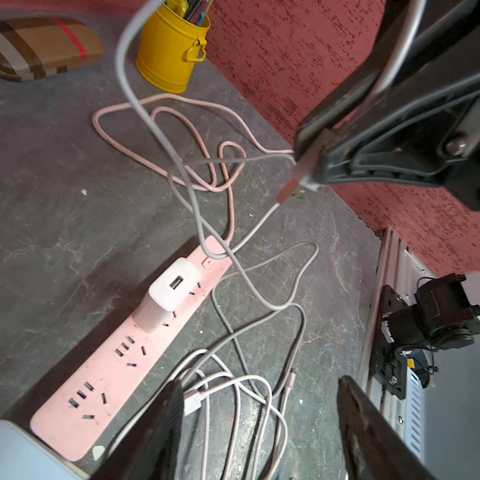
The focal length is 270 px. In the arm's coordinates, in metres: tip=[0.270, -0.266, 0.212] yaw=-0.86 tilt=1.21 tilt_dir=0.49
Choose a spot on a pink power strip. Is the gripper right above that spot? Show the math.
Pink power strip: at (69, 422)
Where the gripper would land: (140, 439)
Error right in the image: about -0.057 m
Error up in the image: about 0.006 m
Image right, in the arm's axes = (cos(yaw), sin(yaw)) = (cos(-0.86), sin(-0.86)) = (0.652, -0.758)
Image up, in the arm's axes = (-sin(yaw), cos(yaw)) = (0.758, 0.652)
Move = error right * image right + error up * image up = -0.057 * (0.652, -0.758) + 0.006 * (0.758, 0.652) = (-0.033, 0.047) m
Target = tip + move = (0.270, -0.266) + (-0.033, 0.047) = (0.237, -0.219) m
Distance to move = sqrt((-0.033)^2 + 0.047^2) = 0.057 m
Lined up (within 0.02 m)? 0.057 >= 0.02, so no
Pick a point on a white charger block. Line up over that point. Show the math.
White charger block: at (178, 281)
Where the gripper would land: (140, 439)
Error right in the image: about -0.013 m (measured parallel to the ground, though from here the point appears right of the landing spot)
Error up in the image: about 0.095 m
Image right, in the arm's axes = (cos(yaw), sin(yaw)) = (cos(-0.86), sin(-0.86)) = (0.652, -0.758)
Image up, in the arm's axes = (-sin(yaw), cos(yaw)) = (0.758, 0.652)
Move = error right * image right + error up * image up = -0.013 * (0.652, -0.758) + 0.095 * (0.758, 0.652) = (0.064, 0.072) m
Target = tip + move = (0.270, -0.266) + (0.064, 0.072) = (0.334, -0.194) m
Distance to move = sqrt(0.064^2 + 0.072^2) = 0.096 m
Lined up before the move (within 0.02 m)? 0.096 >= 0.02, so no
